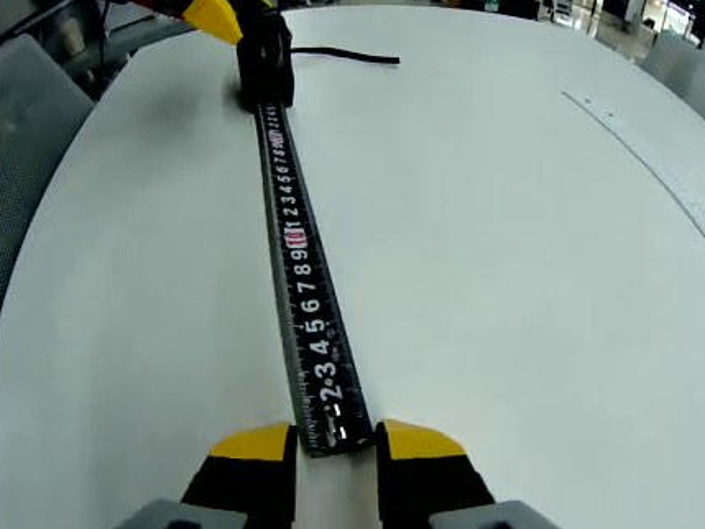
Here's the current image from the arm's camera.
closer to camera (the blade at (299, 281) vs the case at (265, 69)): the blade
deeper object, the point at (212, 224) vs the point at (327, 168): the point at (327, 168)
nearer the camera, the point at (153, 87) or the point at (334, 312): the point at (334, 312)
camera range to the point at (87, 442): 4.4 inches
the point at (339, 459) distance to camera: 4.7 inches
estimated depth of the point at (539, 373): 5.6 inches
